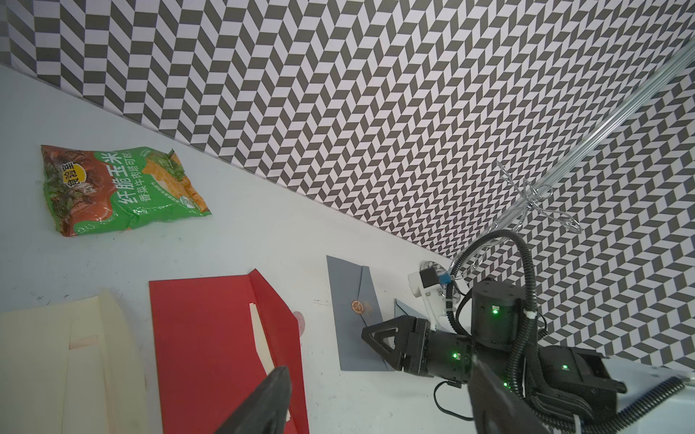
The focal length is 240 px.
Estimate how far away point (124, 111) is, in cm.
43.1
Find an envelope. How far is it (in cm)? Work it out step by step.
Location: (348, 276)
Opposite edges: (352, 263), (366, 370)
Apparent size = √((366 − 352)² + (370 − 263)²) = 108 px
Actual size ≈ 21.4 cm
Distance = focal length × actual size / apparent size = 240 × 21.4 / 108 = 47.6 cm
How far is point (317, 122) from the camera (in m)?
0.519
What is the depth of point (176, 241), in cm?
34.5
